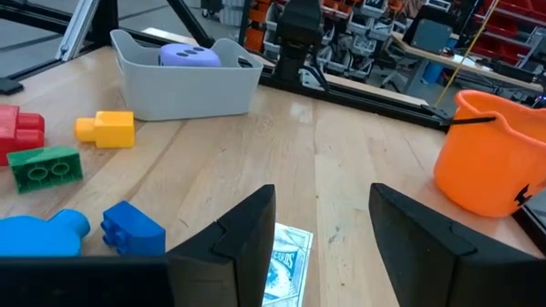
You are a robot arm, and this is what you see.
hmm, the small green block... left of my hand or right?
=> Left
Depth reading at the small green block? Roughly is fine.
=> Around 0.26 m
